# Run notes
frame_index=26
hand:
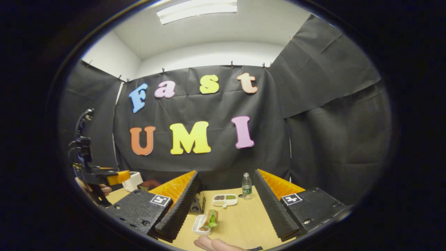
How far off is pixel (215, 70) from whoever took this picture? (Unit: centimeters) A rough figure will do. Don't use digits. One hundred eleven centimetres
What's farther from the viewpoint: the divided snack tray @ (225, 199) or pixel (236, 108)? Pixel (236, 108)
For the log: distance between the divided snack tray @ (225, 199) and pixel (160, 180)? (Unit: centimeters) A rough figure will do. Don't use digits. Sixty-one centimetres
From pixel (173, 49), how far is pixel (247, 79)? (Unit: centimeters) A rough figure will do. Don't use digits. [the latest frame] One hundred sixty-two centimetres
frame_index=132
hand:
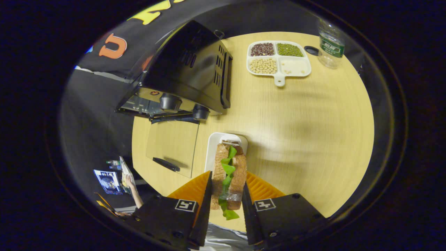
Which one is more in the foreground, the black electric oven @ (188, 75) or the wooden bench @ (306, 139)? The black electric oven
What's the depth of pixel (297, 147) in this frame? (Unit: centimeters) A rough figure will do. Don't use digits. Eighteen centimetres
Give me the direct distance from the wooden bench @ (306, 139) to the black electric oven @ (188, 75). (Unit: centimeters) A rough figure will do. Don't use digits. Twenty-four centimetres
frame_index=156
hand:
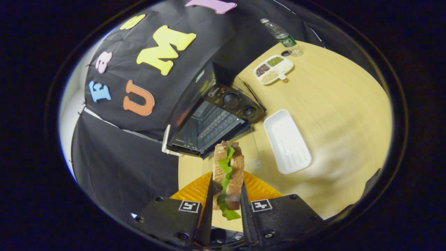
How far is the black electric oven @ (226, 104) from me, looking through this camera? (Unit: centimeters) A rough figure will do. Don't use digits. Twenty-six centimetres
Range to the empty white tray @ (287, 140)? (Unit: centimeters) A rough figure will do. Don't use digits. Twenty-four centimetres
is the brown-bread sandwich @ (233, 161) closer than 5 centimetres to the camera No
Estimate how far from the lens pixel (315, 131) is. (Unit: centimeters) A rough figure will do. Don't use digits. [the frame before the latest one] Sixteen centimetres
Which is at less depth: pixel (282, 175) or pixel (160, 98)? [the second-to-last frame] Pixel (160, 98)
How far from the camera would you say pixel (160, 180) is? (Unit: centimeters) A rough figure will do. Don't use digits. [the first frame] Seventy-nine centimetres
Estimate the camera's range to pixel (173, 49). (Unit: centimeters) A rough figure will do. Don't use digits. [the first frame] One hundred forty-one centimetres
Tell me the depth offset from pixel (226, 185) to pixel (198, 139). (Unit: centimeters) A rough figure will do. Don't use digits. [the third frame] Forty-three centimetres
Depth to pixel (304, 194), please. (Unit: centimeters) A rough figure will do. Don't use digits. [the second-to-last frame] Fifteen centimetres
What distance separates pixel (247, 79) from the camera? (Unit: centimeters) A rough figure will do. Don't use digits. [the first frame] One hundred ten centimetres
